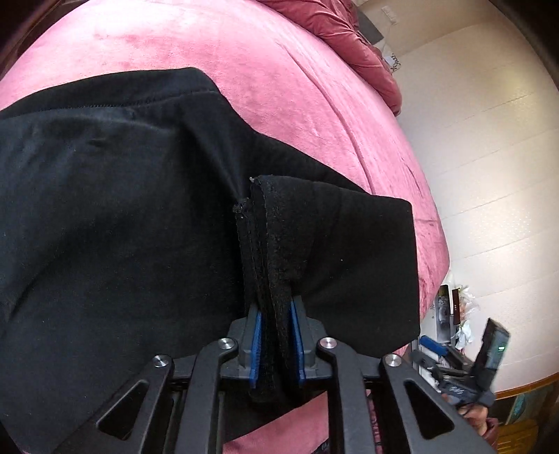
Which is the more distant of the surface at <203, 88> and the surface at <128, 121>?
A: the surface at <128, 121>
B: the surface at <203, 88>
B
Which is the more distant of the surface at <239, 65> and the surface at <291, 276>?
A: the surface at <291, 276>
B: the surface at <239, 65>
B
Which is the more distant of the surface at <419, 268> and the surface at <173, 275>?
A: the surface at <173, 275>
B: the surface at <419, 268>
B
What's the distance to the surface at <230, 264> from the camera position?
A: 6.5 cm
B: 12.3 cm
C: 23.3 cm
B
What's the spatial distance between the surface at <128, 121> and the surface at <419, 268>?
A: 41.7 cm
B: 58.9 cm
B
The surface at <203, 88> from the surface at <239, 65>, distance?
A: 24.3 cm
B: 13.4 cm
C: 4.1 cm
D: 7.4 cm
B
